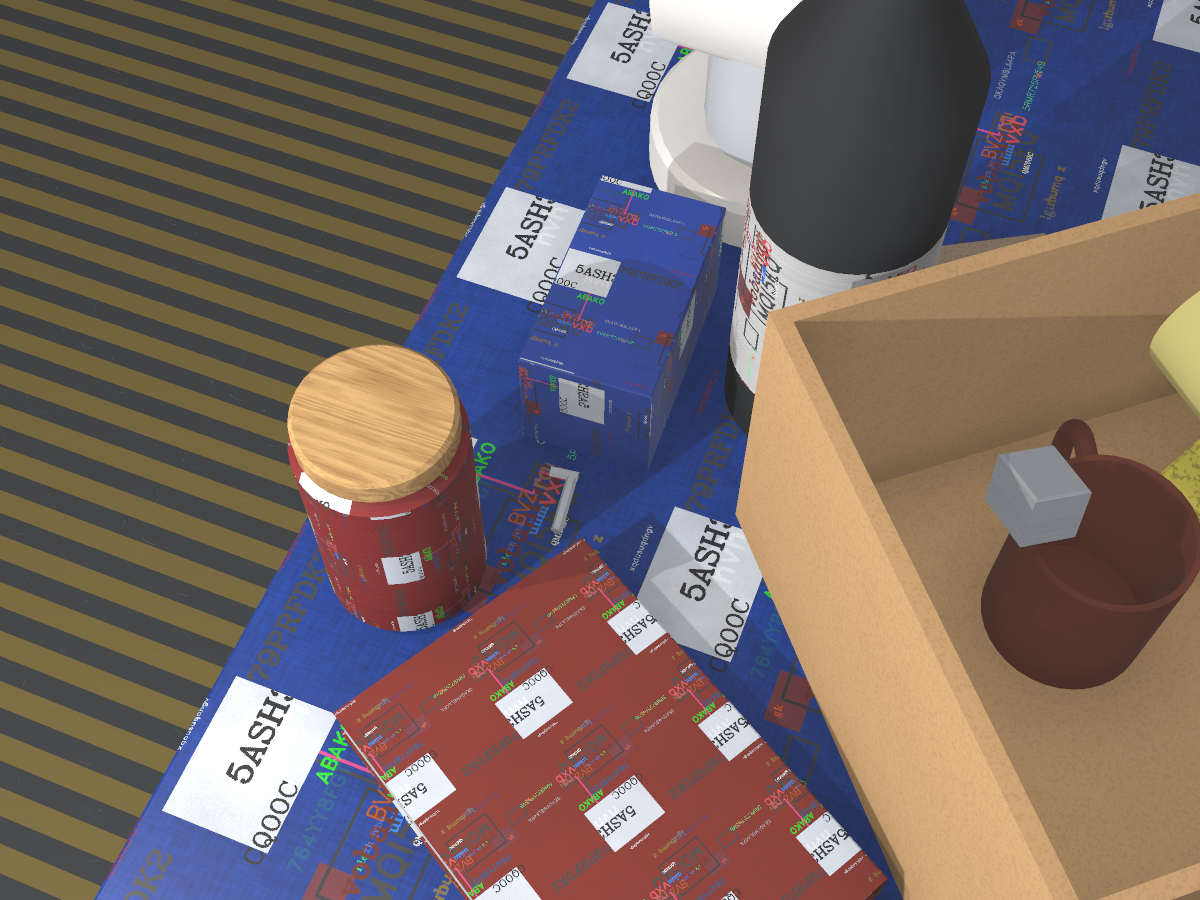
Report the depth value at the hex key at <564, 497>. The photo places the hex key at <564, 497> at a depth of 759 mm.
Could you tell me how far apart the hex key at <564, 497> and pixel <1158, 622> really are? The distance separating the hex key at <564, 497> and pixel <1158, 622> is roughly 283 mm.
Depth to the box at <621, 322>, please. The distance from the camera to the box at <621, 322> is 734 mm.
Is it more than 400 mm from the camera to the jar at <389, 485>? Reply YES or NO. YES
is the block at <1037, 496> closer than 800 mm to the camera
Reply YES or NO. YES
Is the camera more than 390 mm away from pixel <621, 96>? Reply YES or NO. YES
How far off is the block at <1037, 496> from the box at <621, 322>? The real-world distance between the box at <621, 322> and the block at <1037, 496> is approximately 218 mm.
From where this photo was taken, how far away is pixel <1158, 622>? Measured from the camera, pixel <1158, 622> is 660 mm away.
